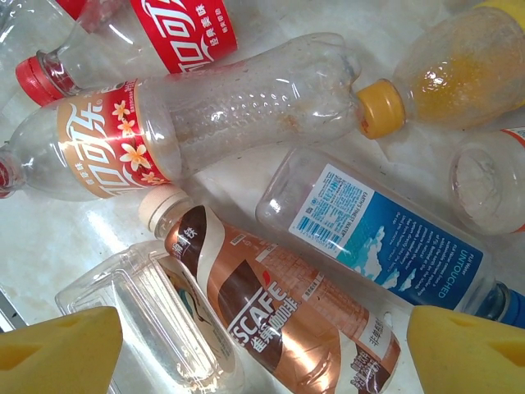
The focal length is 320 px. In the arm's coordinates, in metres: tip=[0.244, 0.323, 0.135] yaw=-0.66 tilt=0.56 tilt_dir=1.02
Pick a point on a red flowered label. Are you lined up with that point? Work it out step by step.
Red flowered label: pixel (130, 141)
Spot straight below the gripper: (273, 284)
Offset right in the image ≈ -0.073 m
Offset up in the image ≈ 0.073 m
Image right, in the arm's axes = (cos(yaw), sin(yaw)) = (cos(-0.66), sin(-0.66)) = (0.790, -0.613)
Image up, in the arm's axes = (-sin(yaw), cos(yaw)) = (0.613, 0.790)
Move = offset right × image right + offset up × image up = -0.073 × (0.790, -0.613) + 0.073 × (0.613, 0.790) = (-0.013, 0.102) m
Goal = tip + move = (0.244, 0.323) + (-0.013, 0.102) = (0.231, 0.425) m
Distance to move = √((-0.013)² + 0.102²) = 0.103 m
Lined up (within 0.02 m)? 0.103 ≥ 0.02, so no
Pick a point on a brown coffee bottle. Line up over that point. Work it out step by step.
Brown coffee bottle: pixel (279, 320)
Spot straight below the gripper: (273, 284)
Offset right in the image ≈ 0.003 m
Offset up in the image ≈ -0.017 m
Image right, in the arm's axes = (cos(yaw), sin(yaw)) = (cos(-0.66), sin(-0.66)) = (0.790, -0.613)
Image up, in the arm's axes = (-sin(yaw), cos(yaw)) = (0.613, 0.790)
Move = offset right × image right + offset up × image up = 0.003 × (0.790, -0.613) + (-0.017) × (0.613, 0.790) = (-0.008, -0.015) m
Goal = tip + move = (0.244, 0.323) + (-0.008, -0.015) = (0.236, 0.308) m
Distance to move = √((-0.008)² + (-0.015)²) = 0.017 m
Lined up before the move (within 0.02 m)? 0.017 < 0.02, so yes
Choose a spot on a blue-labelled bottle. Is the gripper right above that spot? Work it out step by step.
Blue-labelled bottle: pixel (386, 238)
Spot straight below the gripper: (273, 284)
Offset right in the image ≈ 0.056 m
Offset up in the image ≈ 0.023 m
Image right, in the arm's axes = (cos(yaw), sin(yaw)) = (cos(-0.66), sin(-0.66)) = (0.790, -0.613)
Image up, in the arm's axes = (-sin(yaw), cos(yaw)) = (0.613, 0.790)
Move = offset right × image right + offset up × image up = 0.056 × (0.790, -0.613) + 0.023 × (0.613, 0.790) = (0.058, -0.016) m
Goal = tip + move = (0.244, 0.323) + (0.058, -0.016) = (0.302, 0.307) m
Distance to move = √(0.058² + (-0.016)²) = 0.060 m
Lined up (within 0.02 m)? 0.060 ≥ 0.02, so no
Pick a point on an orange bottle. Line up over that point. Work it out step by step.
Orange bottle: pixel (458, 66)
Spot straight below the gripper: (273, 284)
Offset right in the image ≈ 0.100 m
Offset up in the image ≈ 0.114 m
Image right, in the arm's axes = (cos(yaw), sin(yaw)) = (cos(-0.66), sin(-0.66)) = (0.790, -0.613)
Image up, in the arm's axes = (-sin(yaw), cos(yaw)) = (0.613, 0.790)
Move = offset right × image right + offset up × image up = 0.100 × (0.790, -0.613) + 0.114 × (0.613, 0.790) = (0.149, 0.029) m
Goal = tip + move = (0.244, 0.323) + (0.149, 0.029) = (0.393, 0.352) m
Distance to move = √(0.149² + 0.029²) = 0.152 m
Lined up before the move (within 0.02 m)? 0.152 ≥ 0.02, so no
